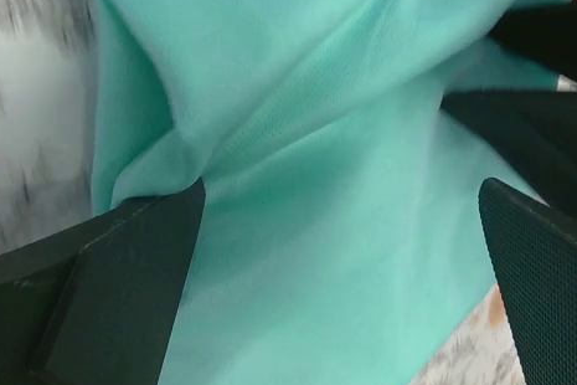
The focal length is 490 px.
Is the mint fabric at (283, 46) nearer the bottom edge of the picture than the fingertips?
No.
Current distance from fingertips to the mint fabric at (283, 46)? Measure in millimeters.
About 45 mm.
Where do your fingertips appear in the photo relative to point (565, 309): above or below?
Above.
